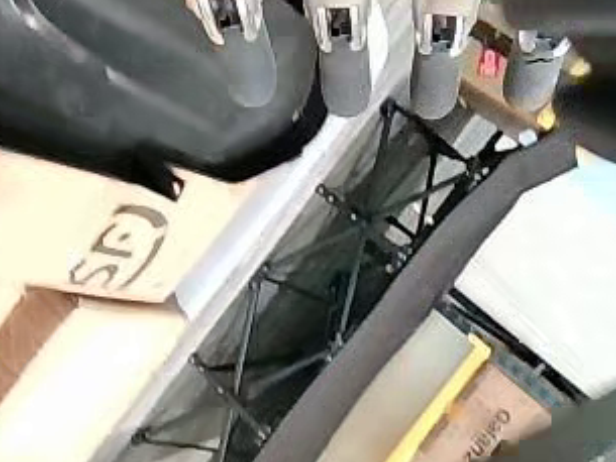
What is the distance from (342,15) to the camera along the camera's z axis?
0.528 ft

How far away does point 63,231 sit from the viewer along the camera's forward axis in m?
0.385

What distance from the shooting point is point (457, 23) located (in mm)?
149

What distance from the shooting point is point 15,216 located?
0.350m

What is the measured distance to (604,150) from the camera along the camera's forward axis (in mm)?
59

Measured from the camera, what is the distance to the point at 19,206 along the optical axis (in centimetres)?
34.6
